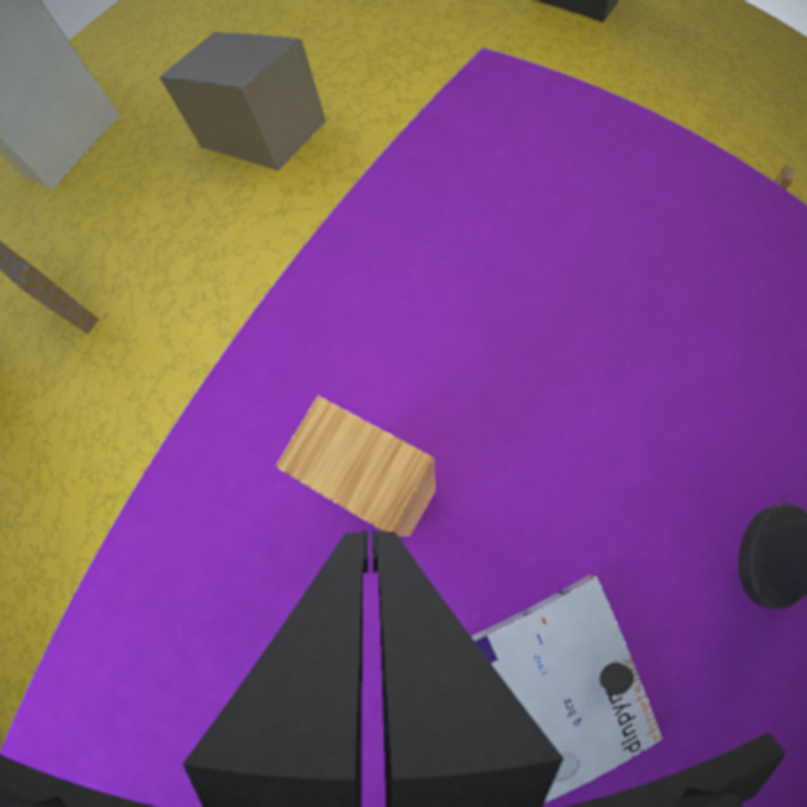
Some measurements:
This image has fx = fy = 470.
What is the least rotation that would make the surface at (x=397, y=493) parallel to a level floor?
about 0°

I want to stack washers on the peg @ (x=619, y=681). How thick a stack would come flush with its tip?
about 1.4 centimeters

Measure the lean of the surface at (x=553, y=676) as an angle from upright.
about 90°

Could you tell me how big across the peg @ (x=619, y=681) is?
about 2.2 centimeters

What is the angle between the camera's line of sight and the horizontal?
about 73°

